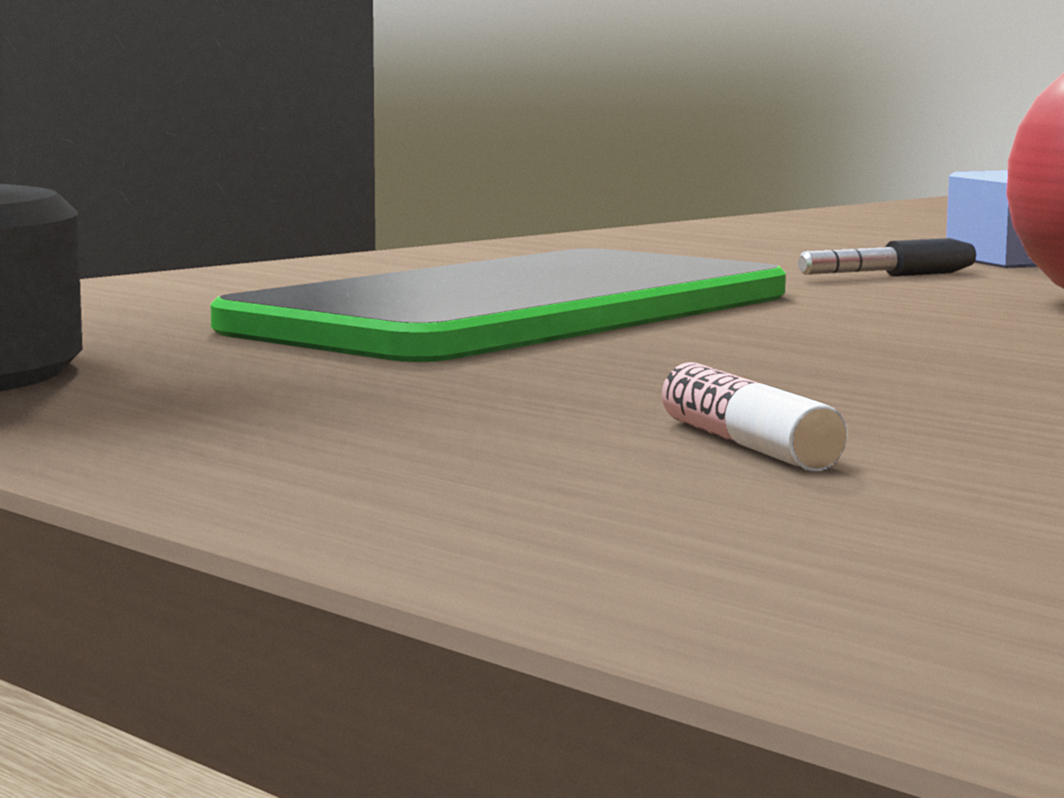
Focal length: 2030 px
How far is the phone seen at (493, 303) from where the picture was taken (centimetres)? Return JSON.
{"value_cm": 44.4}
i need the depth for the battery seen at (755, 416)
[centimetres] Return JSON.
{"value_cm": 32.2}
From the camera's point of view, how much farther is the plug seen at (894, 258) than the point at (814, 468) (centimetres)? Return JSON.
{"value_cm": 24.5}
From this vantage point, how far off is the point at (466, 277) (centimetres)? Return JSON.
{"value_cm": 49.1}
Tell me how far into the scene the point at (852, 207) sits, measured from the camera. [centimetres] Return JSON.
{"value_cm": 78.7}
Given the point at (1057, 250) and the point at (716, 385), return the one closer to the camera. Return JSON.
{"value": "point at (716, 385)"}
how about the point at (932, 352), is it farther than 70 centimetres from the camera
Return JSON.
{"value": false}
